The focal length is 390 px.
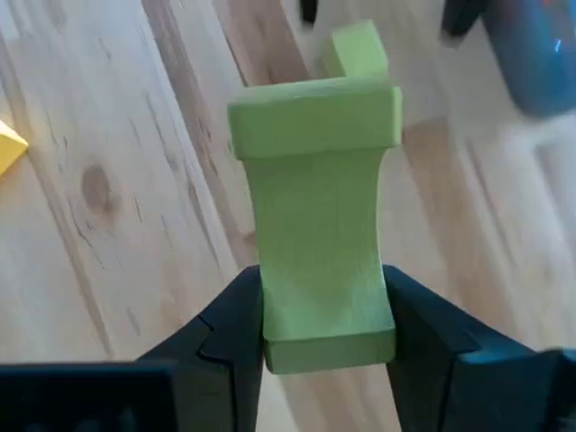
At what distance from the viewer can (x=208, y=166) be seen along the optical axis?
250mm

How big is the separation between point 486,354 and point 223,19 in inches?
10.25

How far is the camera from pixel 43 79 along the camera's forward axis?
0.24 metres

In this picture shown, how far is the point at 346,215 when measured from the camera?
0.09 meters

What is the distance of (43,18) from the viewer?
243 mm

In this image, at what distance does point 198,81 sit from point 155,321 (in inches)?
6.13

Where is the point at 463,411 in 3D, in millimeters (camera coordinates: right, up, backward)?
(27, -30, -60)

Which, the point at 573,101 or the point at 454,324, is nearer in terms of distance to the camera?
the point at 454,324

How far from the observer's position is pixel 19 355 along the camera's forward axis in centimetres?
22.7

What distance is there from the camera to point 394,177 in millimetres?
266

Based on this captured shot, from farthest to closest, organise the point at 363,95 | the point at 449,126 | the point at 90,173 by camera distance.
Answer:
the point at 449,126 → the point at 90,173 → the point at 363,95

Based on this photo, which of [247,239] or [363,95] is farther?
[247,239]

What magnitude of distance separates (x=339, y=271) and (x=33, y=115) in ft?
0.78

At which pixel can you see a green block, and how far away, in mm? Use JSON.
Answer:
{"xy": [317, 228], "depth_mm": 86}

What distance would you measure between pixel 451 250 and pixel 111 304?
225 mm

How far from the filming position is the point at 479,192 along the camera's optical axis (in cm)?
27.3

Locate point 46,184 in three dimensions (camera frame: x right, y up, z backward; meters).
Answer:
(-0.149, 0.020, -0.236)

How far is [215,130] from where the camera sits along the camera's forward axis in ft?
0.83
